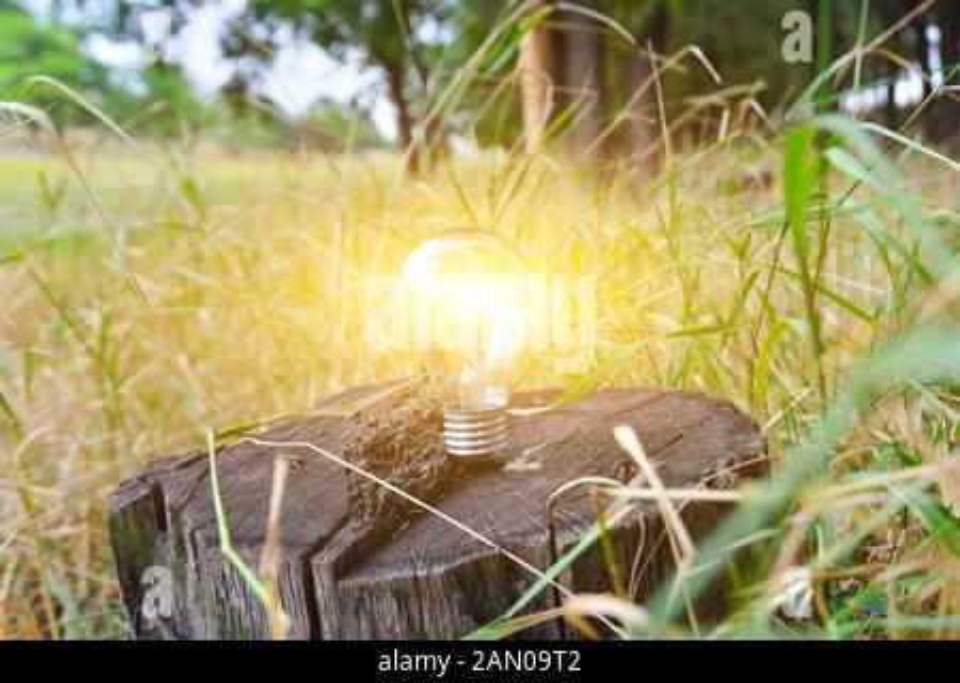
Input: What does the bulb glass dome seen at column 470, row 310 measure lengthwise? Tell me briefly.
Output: Roughly 0.083 meters at its longest.
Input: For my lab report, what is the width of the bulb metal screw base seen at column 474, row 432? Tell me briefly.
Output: Something like 0.028 meters.
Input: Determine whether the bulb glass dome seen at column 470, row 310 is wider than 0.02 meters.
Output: yes
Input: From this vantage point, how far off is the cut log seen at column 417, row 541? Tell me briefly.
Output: Its depth is about 0.455 meters.
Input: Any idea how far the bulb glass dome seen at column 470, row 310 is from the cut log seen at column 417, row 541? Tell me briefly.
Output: 0.148 meters or so.
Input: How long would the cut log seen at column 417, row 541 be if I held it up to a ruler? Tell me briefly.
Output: Roughly 0.255 meters at its longest.
